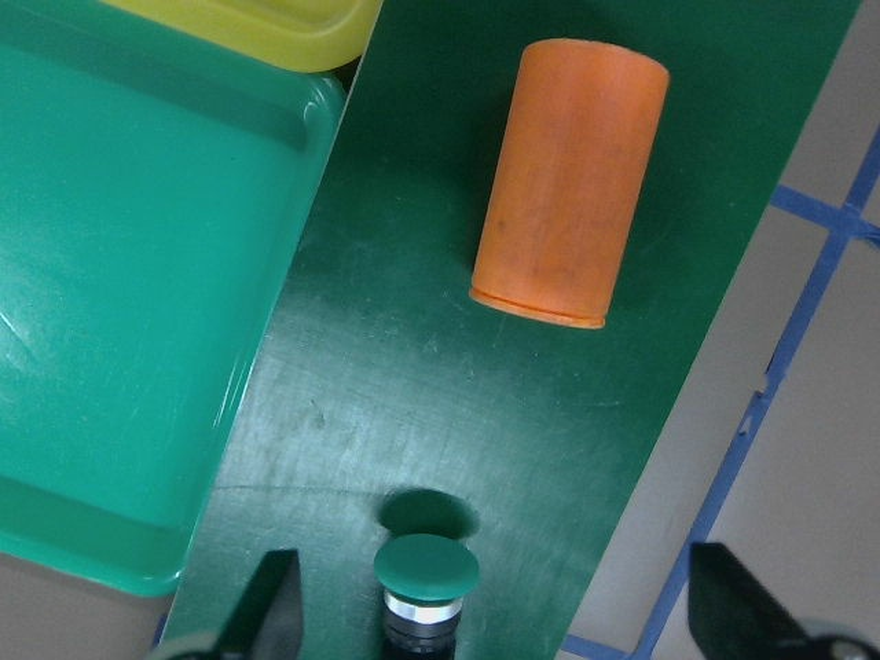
claw alignment to the green cap seen at 428,569 (meters; count right and down as positive): [-0.017, +0.034]
the green cap seen at 428,569 camera range (meters): 0.225
